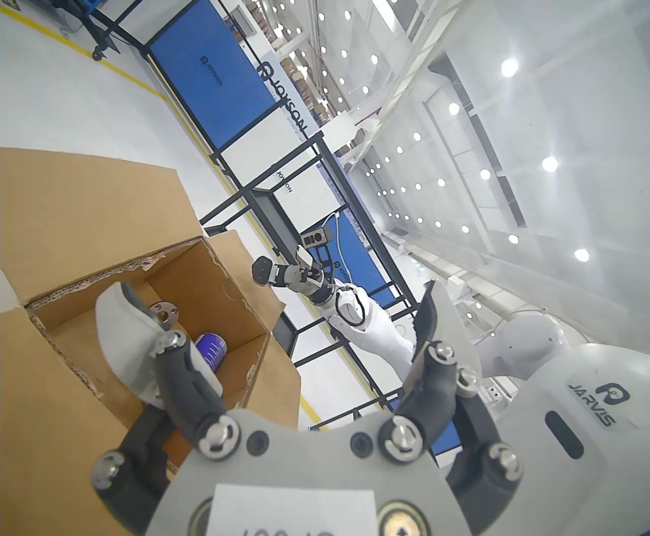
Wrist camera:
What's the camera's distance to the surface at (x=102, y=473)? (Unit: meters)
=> 0.062
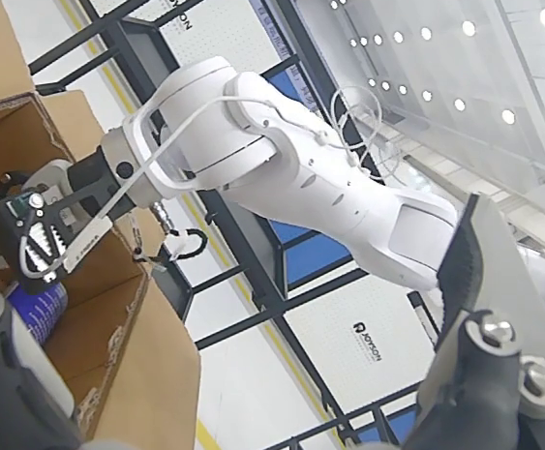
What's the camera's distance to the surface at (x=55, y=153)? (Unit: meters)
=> 0.457
